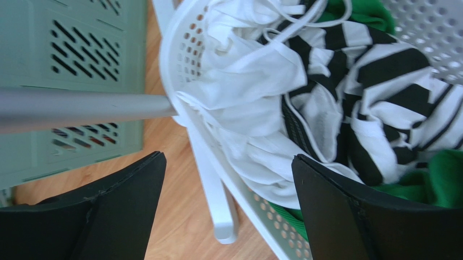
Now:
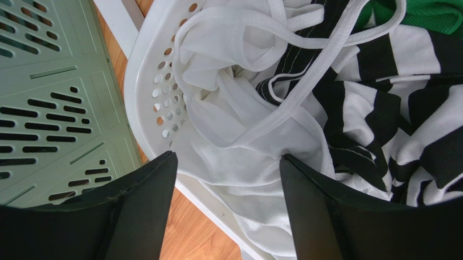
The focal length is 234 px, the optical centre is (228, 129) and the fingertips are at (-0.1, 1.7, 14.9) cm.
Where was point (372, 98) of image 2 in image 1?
[330, 53]
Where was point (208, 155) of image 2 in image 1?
[210, 90]
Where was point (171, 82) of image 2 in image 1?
[195, 41]
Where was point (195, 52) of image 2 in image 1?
[221, 12]
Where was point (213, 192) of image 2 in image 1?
[210, 119]
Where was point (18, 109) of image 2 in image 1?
[81, 34]
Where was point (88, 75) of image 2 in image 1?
[129, 42]
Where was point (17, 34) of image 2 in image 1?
out of view
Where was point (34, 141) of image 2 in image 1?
[81, 60]
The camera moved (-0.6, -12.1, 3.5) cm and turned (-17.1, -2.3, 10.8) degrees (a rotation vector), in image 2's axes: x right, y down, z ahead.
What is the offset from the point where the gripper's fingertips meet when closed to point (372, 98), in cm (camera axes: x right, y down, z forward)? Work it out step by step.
Same point in image 1: (330, 53)
Lens distortion: small
With the camera's turn undone = (330, 53) rotated by (17.1, 2.3, -10.8) degrees = (334, -62)
Parallax in y = -62 - 98 = -160 px
Pixels from centre = -62 - 129 = -191 px
Depth = (focal length · move down - pixels from centre · move ahead) / parallax = (234 · (-12.1) - (-191) · 3.5) / (-160) = (-2831.4 - (-668.5)) / (-160) = -2162.9 / (-160) = 13.5 cm
Right of the camera = (x - centre x) · depth / focal length = (372 - 228) · 13.5 / 234 = 8.3 cm
Down from the camera = (y - centre y) · depth / focal length = (98 - 129) · 13.5 / 234 = -1.8 cm
From the fingertips = (right, down, depth) - fingertips = (8.3, -1.8, 13.5) - (-0.1, 1.7, 14.9) = (8.4, -3.5, -1.4) cm
Between the fingers? no
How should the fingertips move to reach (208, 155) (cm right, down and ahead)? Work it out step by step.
Same point in image 1: (210, 90)
Lens distortion: small
With the camera's turn undone = (210, 90) rotated by (17.1, 2.3, -10.8) degrees = (203, 16)
Parallax in y = 16 - 155 = -139 px
Pixels from centre = 16 - 129 = -113 px
Depth = (focal length · move down - pixels from centre · move ahead) / parallax = (234 · (-12.1) - (-113) · 3.5) / (-139) = (-2831.4 - (-395.5)) / (-139) = -2435.9 / (-139) = 17.5 cm
Right of the camera = (x - centre x) · depth / focal length = (208 - 228) · 17.5 / 234 = -1.5 cm
Down from the camera = (y - centre y) · depth / focal length = (155 - 129) · 17.5 / 234 = 1.9 cm
From the fingertips = (right, down, depth) - fingertips = (-1.5, 1.9, 17.5) - (-0.1, 1.7, 14.9) = (-1.4, 0.2, 2.6) cm
Between the fingers? no
